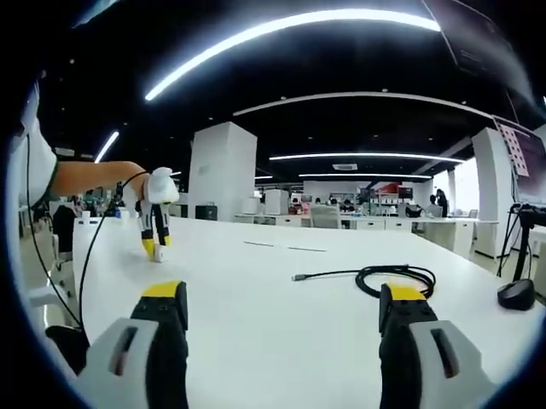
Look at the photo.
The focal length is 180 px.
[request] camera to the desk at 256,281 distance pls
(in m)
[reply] Roughly 0.306 m.
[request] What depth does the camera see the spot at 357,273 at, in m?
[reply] Approximately 0.337 m.
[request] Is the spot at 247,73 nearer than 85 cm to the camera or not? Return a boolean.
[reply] False
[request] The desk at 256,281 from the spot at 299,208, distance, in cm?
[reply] I get 299.3 cm.
